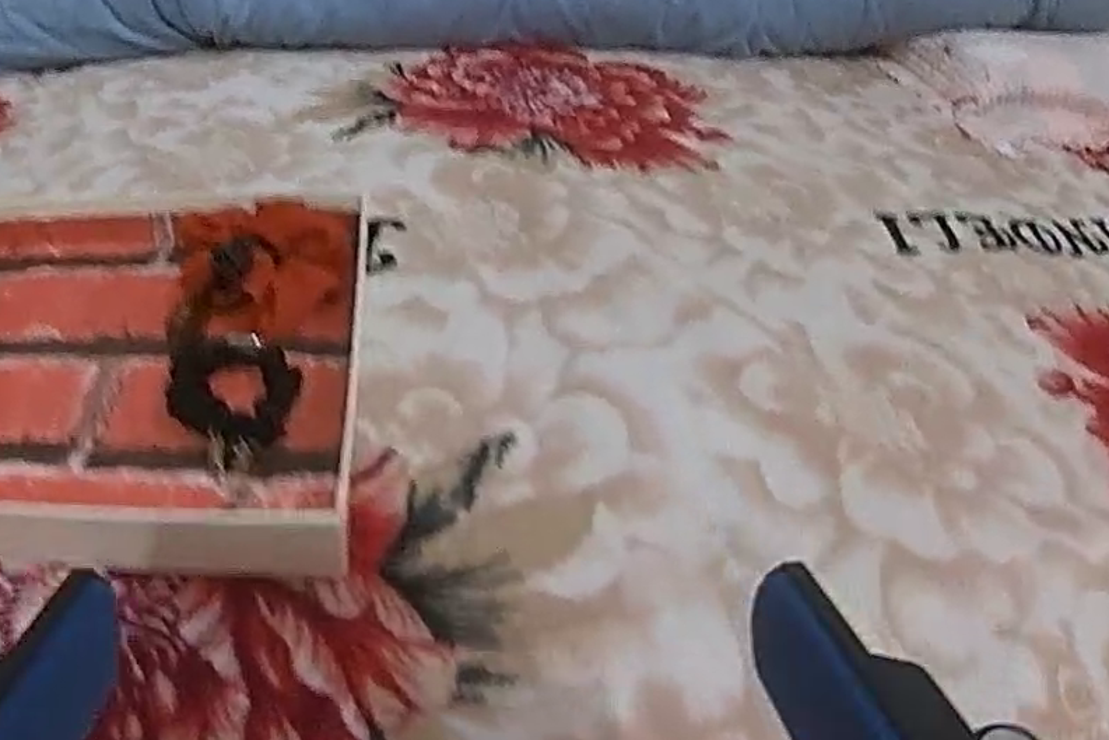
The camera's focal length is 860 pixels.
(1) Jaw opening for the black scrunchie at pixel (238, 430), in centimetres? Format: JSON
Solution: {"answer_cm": 5.9}
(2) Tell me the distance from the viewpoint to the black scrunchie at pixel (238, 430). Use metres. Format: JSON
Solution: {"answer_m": 0.354}
